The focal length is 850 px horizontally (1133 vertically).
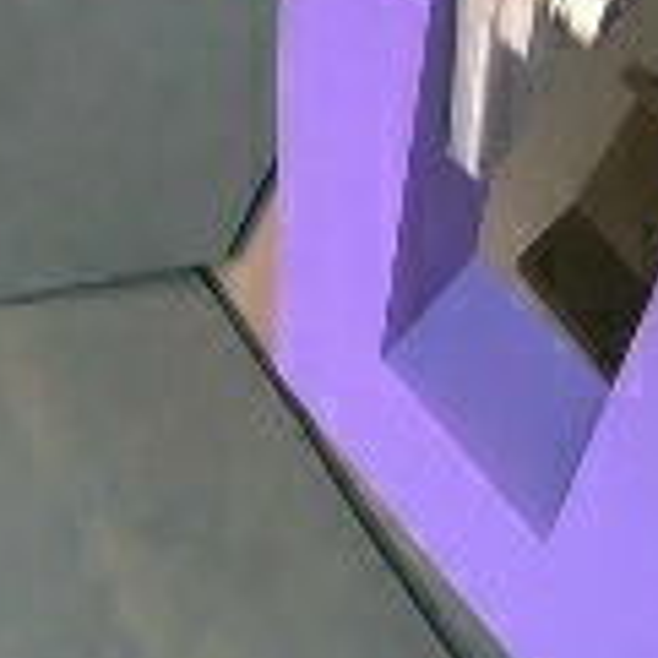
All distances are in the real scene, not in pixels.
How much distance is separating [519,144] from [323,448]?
0.17 m

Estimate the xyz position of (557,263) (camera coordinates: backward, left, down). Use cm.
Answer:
(-38.3, -10.4, -2.3)

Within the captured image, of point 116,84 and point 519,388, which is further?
point 116,84

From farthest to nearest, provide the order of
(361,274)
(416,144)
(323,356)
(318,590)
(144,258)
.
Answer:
(144,258), (318,590), (323,356), (361,274), (416,144)

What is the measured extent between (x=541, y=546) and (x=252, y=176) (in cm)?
36.7

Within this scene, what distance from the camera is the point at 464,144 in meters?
0.13

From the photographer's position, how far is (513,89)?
12.7 cm

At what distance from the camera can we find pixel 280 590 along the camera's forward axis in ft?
1.51

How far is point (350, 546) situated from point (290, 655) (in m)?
0.05

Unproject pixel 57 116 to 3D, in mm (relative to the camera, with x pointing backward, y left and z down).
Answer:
(-474, 152, -90)

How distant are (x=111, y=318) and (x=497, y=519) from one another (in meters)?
0.40

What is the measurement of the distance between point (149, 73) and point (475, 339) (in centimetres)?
34.1

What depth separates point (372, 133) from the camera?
5.32 inches

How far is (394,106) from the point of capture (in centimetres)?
12.8

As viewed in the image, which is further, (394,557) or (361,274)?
(394,557)

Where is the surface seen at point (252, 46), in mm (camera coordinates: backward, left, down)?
(-461, 42, -117)

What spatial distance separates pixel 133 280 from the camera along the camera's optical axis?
0.53 metres

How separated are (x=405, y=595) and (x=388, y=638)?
1.9 cm

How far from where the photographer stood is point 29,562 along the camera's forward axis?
465 millimetres

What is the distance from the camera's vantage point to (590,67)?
1.298 feet

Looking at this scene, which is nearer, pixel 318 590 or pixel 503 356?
pixel 503 356

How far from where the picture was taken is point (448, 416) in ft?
0.52

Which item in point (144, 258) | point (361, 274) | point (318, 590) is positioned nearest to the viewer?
point (361, 274)
